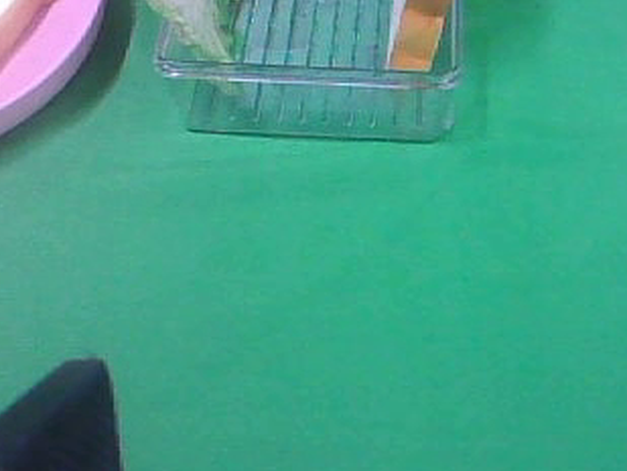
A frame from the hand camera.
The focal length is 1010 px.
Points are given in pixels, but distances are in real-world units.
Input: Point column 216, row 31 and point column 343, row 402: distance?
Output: 7.4 inches
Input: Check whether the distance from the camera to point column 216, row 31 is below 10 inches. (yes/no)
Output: no
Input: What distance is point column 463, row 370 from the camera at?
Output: 15.5 inches
